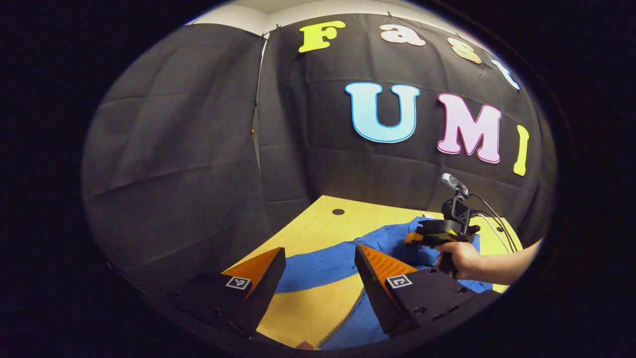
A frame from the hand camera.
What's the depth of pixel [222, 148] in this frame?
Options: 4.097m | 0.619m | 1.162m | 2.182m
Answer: 0.619m
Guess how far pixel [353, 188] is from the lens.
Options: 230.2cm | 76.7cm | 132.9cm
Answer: 76.7cm
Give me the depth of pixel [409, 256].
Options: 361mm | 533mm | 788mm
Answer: 361mm
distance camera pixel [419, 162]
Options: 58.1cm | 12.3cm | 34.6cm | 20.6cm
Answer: 58.1cm
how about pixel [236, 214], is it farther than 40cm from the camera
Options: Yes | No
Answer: Yes
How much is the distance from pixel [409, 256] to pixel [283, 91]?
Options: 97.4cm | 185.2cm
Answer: 97.4cm
